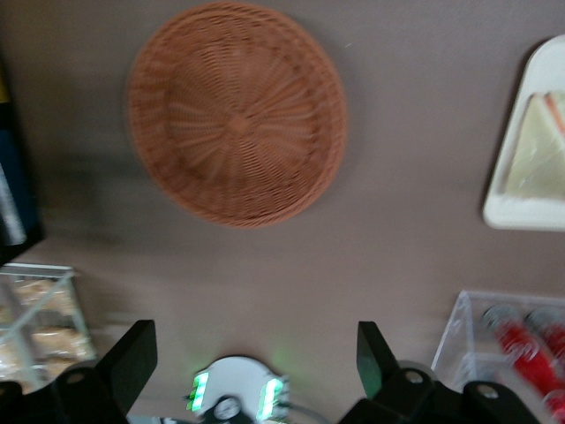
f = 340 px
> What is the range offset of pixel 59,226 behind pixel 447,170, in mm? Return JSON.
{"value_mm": 105}
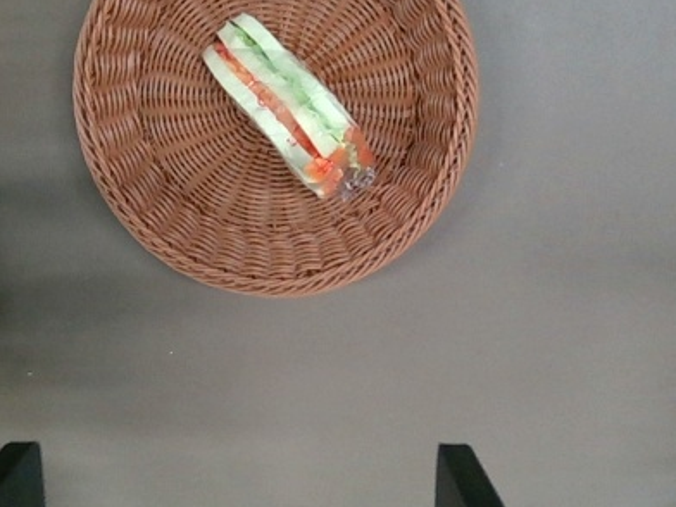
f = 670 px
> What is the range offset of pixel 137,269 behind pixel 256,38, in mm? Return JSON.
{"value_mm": 102}
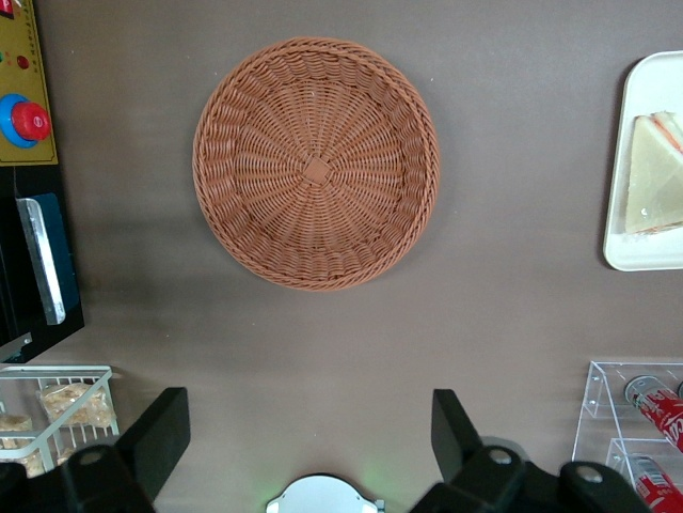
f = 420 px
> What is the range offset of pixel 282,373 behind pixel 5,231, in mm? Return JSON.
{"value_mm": 180}
